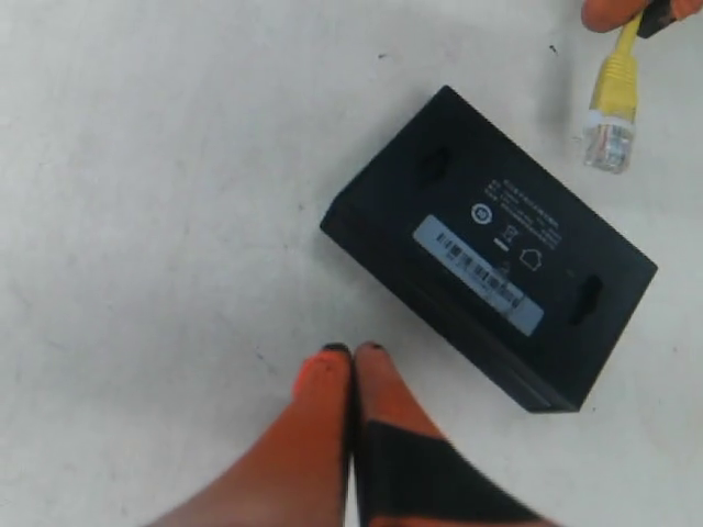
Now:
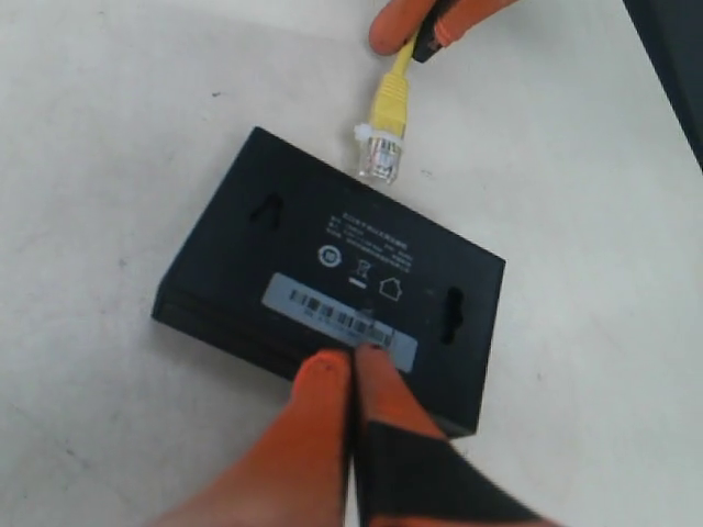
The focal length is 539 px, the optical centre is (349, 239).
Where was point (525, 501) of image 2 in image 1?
[647, 463]
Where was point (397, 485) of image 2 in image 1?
on the gripper
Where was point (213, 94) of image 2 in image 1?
[379, 56]
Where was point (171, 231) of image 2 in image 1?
[340, 180]
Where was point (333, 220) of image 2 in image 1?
[493, 183]
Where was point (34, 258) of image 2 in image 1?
[234, 195]
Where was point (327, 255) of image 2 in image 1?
[480, 212]
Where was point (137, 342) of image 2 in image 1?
[311, 274]
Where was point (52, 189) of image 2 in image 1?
[247, 137]
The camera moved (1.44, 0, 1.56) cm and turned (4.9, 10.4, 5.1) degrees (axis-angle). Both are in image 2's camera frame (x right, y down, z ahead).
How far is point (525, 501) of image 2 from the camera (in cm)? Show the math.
Same point in image 1: (647, 463)
Lens distortion: small
Without the rotation = (647, 463) rotated by (-4.9, -10.4, -5.1) degrees = (557, 476)
Disparity in x = 557 - 525 = 32 px
Pixels from centre = 557 - 349 = 208 px
Depth = (focal length * move right - pixels from centre * move ahead) / disparity = (539 * 1.44 - 208 * 1.56) / 32 = (776.16 - 324.48) / 32 = 451.68 / 32 = 14.1 cm
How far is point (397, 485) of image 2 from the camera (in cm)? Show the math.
Same point in image 1: it moves with the camera, so can't triangulate
Depth ~ 6.8 cm
